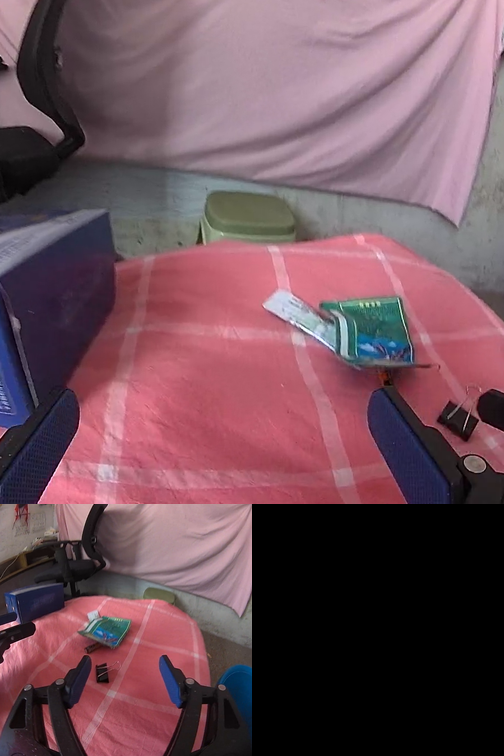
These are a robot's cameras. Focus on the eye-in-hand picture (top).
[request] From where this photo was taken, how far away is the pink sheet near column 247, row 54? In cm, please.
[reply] About 78.7 cm.
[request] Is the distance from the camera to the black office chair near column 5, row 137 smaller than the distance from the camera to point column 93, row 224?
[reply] No
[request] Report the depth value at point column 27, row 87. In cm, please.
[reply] 64.2 cm, roughly.
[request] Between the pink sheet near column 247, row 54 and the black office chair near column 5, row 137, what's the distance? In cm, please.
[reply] ~61.4 cm
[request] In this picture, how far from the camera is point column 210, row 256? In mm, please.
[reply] The depth is 264 mm.
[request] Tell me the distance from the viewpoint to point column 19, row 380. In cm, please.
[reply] Looks like 9.9 cm.
